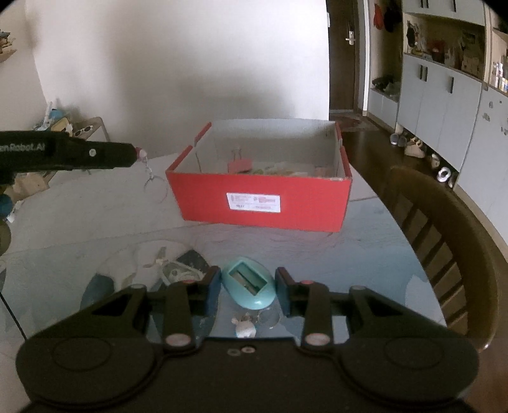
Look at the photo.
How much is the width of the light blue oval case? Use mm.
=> 29 millimeters.
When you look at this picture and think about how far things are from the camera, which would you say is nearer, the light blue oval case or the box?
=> The light blue oval case.
